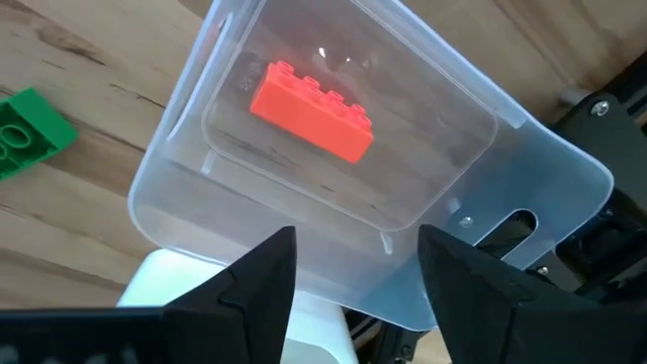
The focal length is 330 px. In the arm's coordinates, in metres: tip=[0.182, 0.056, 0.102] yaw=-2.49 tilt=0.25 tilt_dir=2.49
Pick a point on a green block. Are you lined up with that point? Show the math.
Green block: pixel (36, 132)
Spot straight below the gripper: (334, 106)
Gap right in the image: about -0.163 m
Gap up in the image: about 0.000 m
Image right, in the arm's axes = (cos(yaw), sin(yaw)) = (cos(-2.49), sin(-2.49)) = (-0.795, -0.606)
Image up, in the arm's axes = (-sin(yaw), cos(yaw)) = (0.606, -0.795)
Move = gap right * image right + gap up * image up = -0.163 * (-0.795, -0.606) + 0.000 * (0.606, -0.795) = (0.130, 0.099) m
Goal = tip + move = (0.182, 0.056) + (0.130, 0.099) = (0.312, 0.155) m
Distance to move = sqrt(0.130^2 + 0.099^2) = 0.163 m
Lined up (within 0.02 m)? 0.163 >= 0.02, so no
